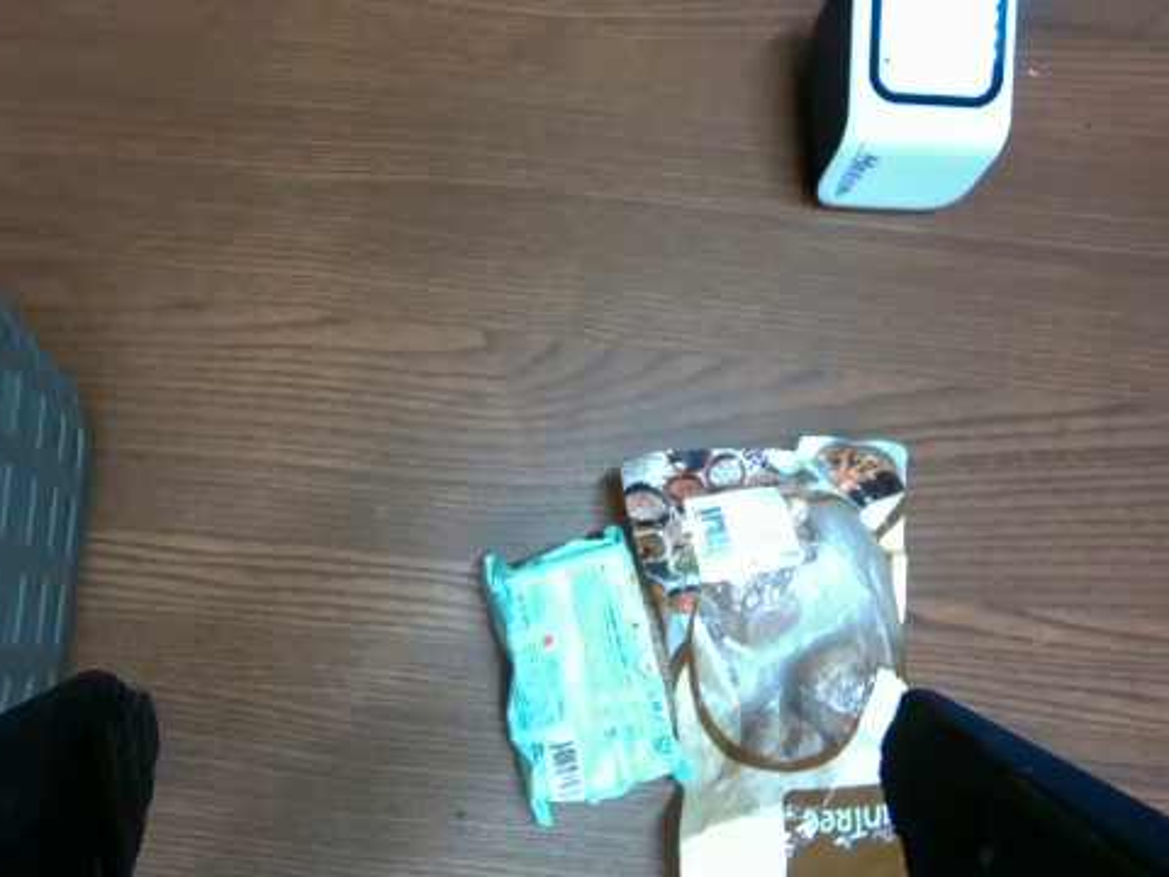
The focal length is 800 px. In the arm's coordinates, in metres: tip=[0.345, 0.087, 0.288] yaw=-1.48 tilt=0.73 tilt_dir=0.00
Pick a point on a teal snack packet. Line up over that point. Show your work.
Teal snack packet: at (590, 727)
Where the gripper would land: (453, 675)
Error right in the picture ≈ 0.062 m
Error up in the picture ≈ -0.022 m
Picture right, in the arm's axes = (cos(yaw), sin(yaw)) = (cos(-1.48), sin(-1.48)) = (0.091, -0.996)
Picture up, in the arm's axes = (-sin(yaw), cos(yaw)) = (0.996, 0.091)
Move = error right · picture right + error up · picture up = 0.062 · (0.091, -0.996) + (-0.022) · (0.996, 0.091) = (-0.016, -0.064) m
Target = tip + move = (0.345, 0.087) + (-0.016, -0.064) = (0.329, 0.023) m
Length of the move = √((-0.016)² + (-0.064)²) = 0.066 m
Lined up to begin with (within 0.02 m)? 0.066 ≥ 0.02, so no
